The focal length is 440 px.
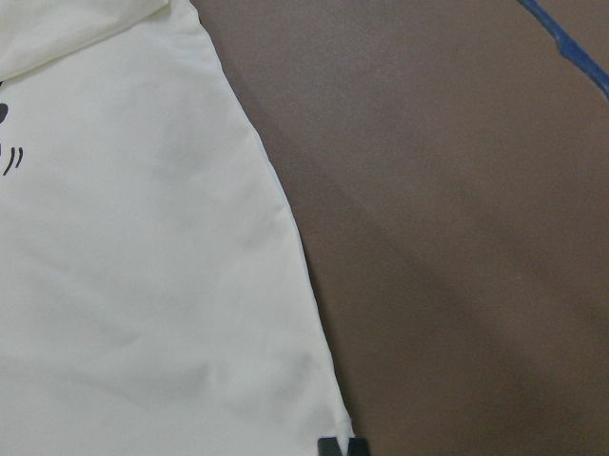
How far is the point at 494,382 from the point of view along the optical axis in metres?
0.195

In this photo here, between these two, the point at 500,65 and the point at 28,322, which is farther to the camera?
the point at 28,322

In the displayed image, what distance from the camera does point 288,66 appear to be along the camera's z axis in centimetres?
26.7

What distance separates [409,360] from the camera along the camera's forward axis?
0.675 feet

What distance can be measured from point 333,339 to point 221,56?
19.0 cm

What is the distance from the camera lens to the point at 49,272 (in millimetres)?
265

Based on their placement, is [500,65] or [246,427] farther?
[500,65]

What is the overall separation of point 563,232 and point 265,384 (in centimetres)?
15.8

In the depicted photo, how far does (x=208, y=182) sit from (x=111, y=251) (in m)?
0.070

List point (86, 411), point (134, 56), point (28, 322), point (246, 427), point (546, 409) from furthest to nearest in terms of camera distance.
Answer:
point (134, 56), point (28, 322), point (86, 411), point (246, 427), point (546, 409)

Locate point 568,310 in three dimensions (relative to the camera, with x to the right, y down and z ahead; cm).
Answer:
(11.7, 3.7, 19.5)

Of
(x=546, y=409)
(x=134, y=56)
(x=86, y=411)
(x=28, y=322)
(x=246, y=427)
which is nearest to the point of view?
(x=546, y=409)

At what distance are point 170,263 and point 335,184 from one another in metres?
0.102

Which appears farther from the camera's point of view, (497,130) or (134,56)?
(134,56)

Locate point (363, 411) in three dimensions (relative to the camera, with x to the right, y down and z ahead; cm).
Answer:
(2.7, 8.6, 20.4)

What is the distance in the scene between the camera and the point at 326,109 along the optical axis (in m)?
0.253

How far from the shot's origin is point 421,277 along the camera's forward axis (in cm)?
21.4

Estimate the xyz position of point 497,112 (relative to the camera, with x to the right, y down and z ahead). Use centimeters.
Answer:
(9.9, -5.9, 22.8)

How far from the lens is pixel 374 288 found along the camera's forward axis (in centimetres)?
21.9

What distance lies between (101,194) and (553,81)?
0.263 m

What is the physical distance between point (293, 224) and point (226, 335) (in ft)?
0.221

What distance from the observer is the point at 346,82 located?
0.254 m

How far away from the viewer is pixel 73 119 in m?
0.294
